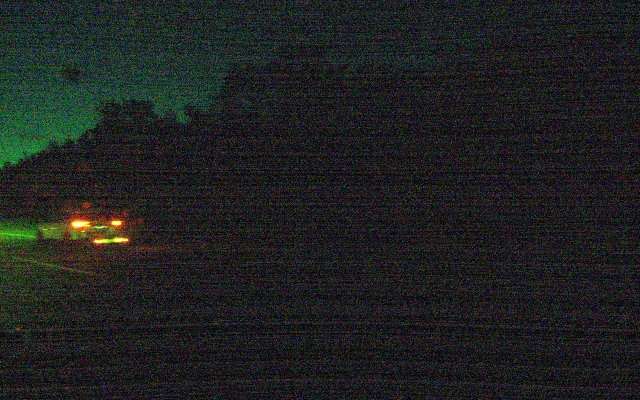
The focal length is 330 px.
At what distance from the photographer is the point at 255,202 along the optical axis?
21.7 m

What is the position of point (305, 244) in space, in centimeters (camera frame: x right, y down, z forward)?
(-64, 157, 1389)

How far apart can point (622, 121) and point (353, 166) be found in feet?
48.4

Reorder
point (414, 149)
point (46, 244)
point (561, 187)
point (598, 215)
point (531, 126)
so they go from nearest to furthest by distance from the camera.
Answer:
1. point (598, 215)
2. point (561, 187)
3. point (46, 244)
4. point (531, 126)
5. point (414, 149)

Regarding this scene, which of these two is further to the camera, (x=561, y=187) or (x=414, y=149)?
(x=414, y=149)

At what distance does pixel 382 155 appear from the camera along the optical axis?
2195cm

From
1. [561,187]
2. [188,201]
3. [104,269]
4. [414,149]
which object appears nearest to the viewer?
[104,269]

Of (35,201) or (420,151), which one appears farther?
(35,201)

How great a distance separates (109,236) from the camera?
11.7 metres

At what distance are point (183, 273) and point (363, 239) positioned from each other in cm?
744

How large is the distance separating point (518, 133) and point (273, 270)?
51.3 ft

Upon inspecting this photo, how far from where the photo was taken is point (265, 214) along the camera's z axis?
19745 millimetres

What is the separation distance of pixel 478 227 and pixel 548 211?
2.52 metres

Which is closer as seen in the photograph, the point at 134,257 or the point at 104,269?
the point at 104,269

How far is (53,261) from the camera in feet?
31.6

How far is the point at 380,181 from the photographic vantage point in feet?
60.9

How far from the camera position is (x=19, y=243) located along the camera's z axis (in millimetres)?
14911

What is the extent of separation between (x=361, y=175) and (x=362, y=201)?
2445 mm

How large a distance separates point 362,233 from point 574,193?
8.28m

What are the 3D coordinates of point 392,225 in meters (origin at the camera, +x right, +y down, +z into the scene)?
(3.23, 0.84, 14.77)

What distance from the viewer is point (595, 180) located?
1313cm

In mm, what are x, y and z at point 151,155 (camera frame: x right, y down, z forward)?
(-30852, -8850, 59802)

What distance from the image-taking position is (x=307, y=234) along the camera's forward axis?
15.9 meters
